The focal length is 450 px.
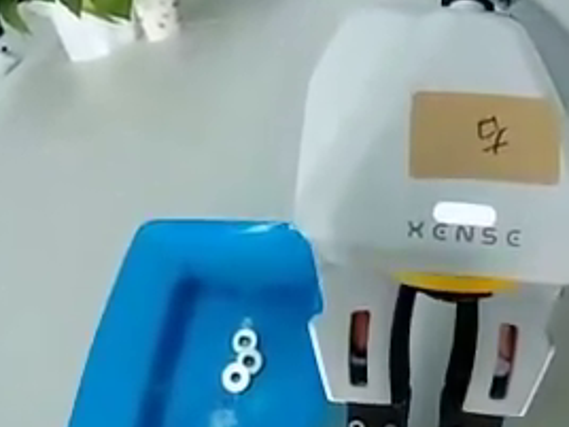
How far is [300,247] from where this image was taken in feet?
0.78

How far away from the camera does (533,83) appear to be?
66 mm

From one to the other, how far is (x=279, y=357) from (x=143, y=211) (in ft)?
0.57

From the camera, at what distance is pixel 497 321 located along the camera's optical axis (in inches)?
5.05

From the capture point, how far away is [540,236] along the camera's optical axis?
0.07 m

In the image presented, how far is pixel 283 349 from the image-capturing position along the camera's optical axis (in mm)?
242

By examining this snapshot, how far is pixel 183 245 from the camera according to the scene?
0.863 feet

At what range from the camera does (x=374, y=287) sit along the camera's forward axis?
0.460 ft

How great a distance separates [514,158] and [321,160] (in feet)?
0.12

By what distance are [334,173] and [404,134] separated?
0.01 metres

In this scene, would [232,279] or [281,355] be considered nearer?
[281,355]

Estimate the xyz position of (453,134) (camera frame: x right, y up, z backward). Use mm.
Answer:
(27, 13, -69)

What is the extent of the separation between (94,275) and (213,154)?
0.451 ft

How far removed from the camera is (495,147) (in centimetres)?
6.6

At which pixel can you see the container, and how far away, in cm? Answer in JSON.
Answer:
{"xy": [187, 406], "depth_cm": 23.1}

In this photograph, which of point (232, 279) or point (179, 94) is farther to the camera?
point (179, 94)

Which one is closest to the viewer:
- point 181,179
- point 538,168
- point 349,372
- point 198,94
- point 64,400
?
point 538,168

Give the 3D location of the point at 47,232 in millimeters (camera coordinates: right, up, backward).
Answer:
(-213, -8, -359)
